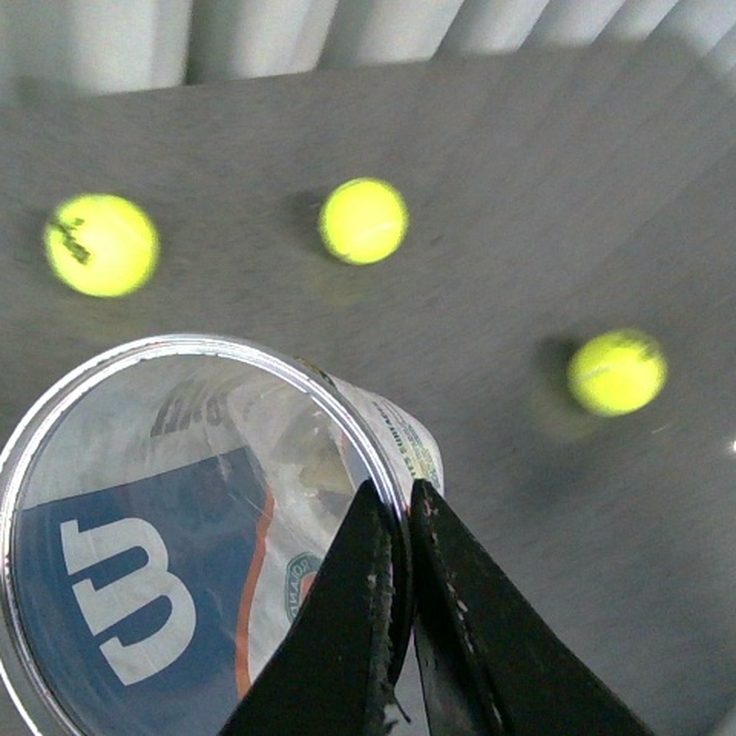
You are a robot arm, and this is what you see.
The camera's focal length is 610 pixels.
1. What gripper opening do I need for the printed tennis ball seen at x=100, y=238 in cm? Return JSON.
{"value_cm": 7.1}
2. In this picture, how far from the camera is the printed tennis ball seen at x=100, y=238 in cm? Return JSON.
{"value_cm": 39.0}
